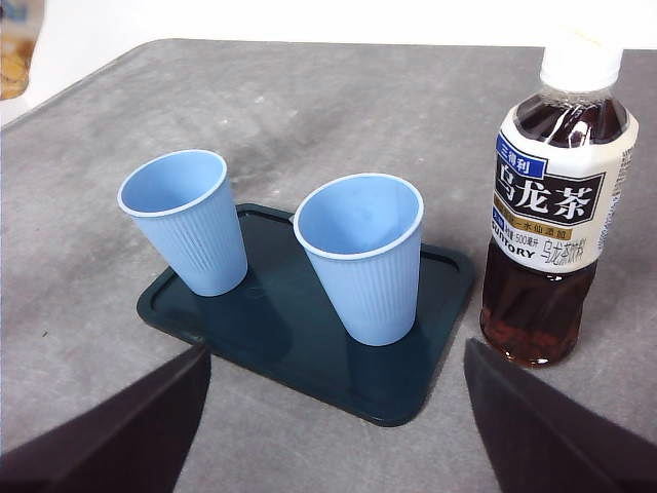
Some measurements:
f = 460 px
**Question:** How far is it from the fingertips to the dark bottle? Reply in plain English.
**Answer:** approx 147 mm

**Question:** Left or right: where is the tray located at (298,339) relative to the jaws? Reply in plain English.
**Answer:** Left, as far as I can tell.

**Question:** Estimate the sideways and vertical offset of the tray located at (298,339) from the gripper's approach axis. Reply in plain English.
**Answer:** It's 31 mm to the left and 128 mm down.

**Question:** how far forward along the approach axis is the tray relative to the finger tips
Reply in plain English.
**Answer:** Around 206 mm to go.

